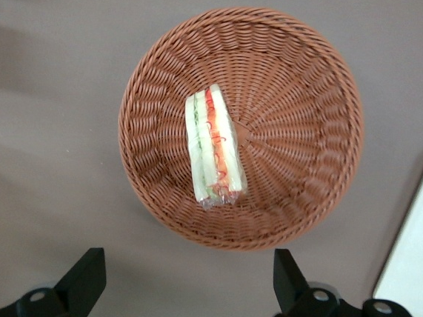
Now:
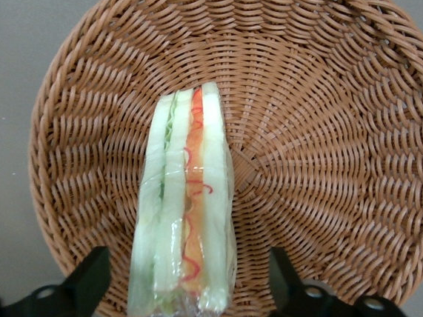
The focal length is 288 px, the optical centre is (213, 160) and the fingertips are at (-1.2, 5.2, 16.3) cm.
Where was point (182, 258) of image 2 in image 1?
[217, 171]
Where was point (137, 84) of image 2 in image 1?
[170, 93]
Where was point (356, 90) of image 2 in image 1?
[301, 73]
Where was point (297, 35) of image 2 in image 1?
[259, 47]
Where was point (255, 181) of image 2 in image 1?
[251, 138]
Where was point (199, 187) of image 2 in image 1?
[219, 139]
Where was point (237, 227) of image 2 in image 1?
[245, 168]
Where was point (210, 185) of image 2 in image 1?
[224, 137]
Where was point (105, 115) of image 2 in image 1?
[154, 115]
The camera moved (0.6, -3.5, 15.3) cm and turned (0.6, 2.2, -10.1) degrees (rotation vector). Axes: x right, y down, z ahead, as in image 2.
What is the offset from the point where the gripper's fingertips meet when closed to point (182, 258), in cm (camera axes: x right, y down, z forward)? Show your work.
Same point in image 1: (217, 171)
Lens distortion: small
Corrected for the turn = (217, 171) rotated by (-0.6, -2.2, 10.1) degrees = (204, 174)
Parallax in y = 174 − 258 = -84 px
Pixels from centre = 174 − 160 = 14 px
Depth = (focal length × move down − pixels from centre × move ahead) / parallax = (288 × (-3.5) − 14 × 15.3) / (-84) = (-1008 − 214.2) / (-84) = -1222.2 / (-84) = 14.6 cm
Right of the camera = (x − centre x) × depth / focal length = (182 − 213) × 14.6 / 288 = -1.6 cm
Down from the camera = (y − centre y) × depth / focal length = (258 − 160) × 14.6 / 288 = 5.0 cm
From the fingertips = (right, down, depth) − fingertips = (-1.6, 5.0, 14.6) − (-1.2, 5.2, 16.3) = (-0.4, -0.2, -1.7) cm
Is that point where the fingertips would close? yes
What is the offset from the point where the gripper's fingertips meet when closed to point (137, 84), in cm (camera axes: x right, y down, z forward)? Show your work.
Same point in image 1: (170, 93)
Lens distortion: small
Corrected for the turn = (170, 93) rotated by (-0.6, -2.2, 10.1) degrees = (171, 88)
Parallax in x = 171 − 137 = 34 px
Pixels from centre = 171 − 213 = -42 px
Depth = (focal length × move right − pixels from centre × move ahead) / parallax = (288 × 0.6 − (-42) × 15.3) / 34 = (172.8 − (-642.6)) / 34 = 815.4 / 34 = 24.0 cm
Right of the camera = (x − centre x) × depth / focal length = (137 − 213) × 24.0 / 288 = -6.3 cm
Down from the camera = (y − centre y) × depth / focal length = (84 − 160) × 24.0 / 288 = -6.3 cm
From the fingertips = (right, down, depth) − fingertips = (-6.3, -6.3, 24.0) − (-1.2, 5.2, 16.3) = (-5.1, -11.5, 7.7) cm
Is that point where the fingertips would close? no
